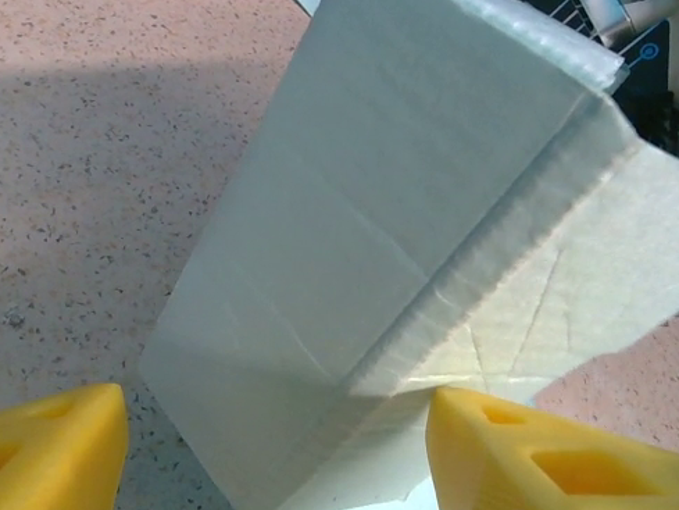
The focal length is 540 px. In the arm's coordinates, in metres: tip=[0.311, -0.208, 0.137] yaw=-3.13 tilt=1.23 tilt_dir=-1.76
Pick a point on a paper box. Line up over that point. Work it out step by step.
Paper box: pixel (408, 203)
Going straight down, the gripper lands at: (200, 464)
Gap right in the picture ≈ 0.001 m
Gap up in the picture ≈ 0.019 m
Picture right, in the arm's axes = (cos(yaw), sin(yaw)) = (cos(-3.13), sin(-3.13)) = (-1.000, -0.012)
Picture up, in the arm's axes = (-sin(yaw), cos(yaw)) = (0.012, -1.000)
Move = gap right × picture right + gap up × picture up = 0.001 × (-1.000, -0.012) + 0.019 × (0.012, -1.000) = (-0.001, -0.019) m
New position = tip + move = (0.311, -0.208) + (-0.001, -0.019) = (0.310, -0.227) m
Length of the move = √((-0.001)² + (-0.019)²) = 0.019 m
Lined up to begin with (within 0.02 m)? 0.019 < 0.02, so yes
